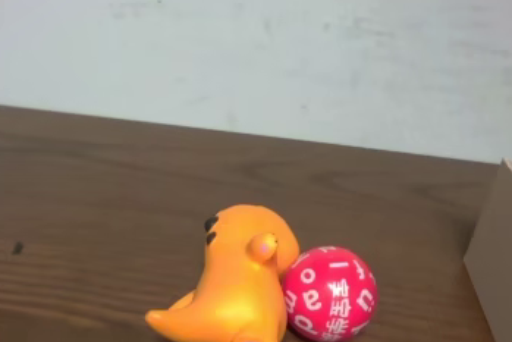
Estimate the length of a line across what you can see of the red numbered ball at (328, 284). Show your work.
Actual size ≈ 6.0 cm
Endpoints: (322, 247), (339, 341)
Size in the image = sqrt((339 - 322)^2 + (341 - 247)^2) = 96 px
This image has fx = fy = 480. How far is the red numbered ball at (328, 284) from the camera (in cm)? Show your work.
Depth = focal length * actual size / size in the image = 480 * 6.0 / 96 = 30.0 cm
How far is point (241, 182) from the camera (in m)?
0.505
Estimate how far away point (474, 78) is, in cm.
56.6
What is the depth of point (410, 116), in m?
0.595
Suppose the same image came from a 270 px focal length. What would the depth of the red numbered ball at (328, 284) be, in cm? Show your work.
Depth = focal length * actual size / size in the image = 270 * 6.0 / 96 = 16.9 cm
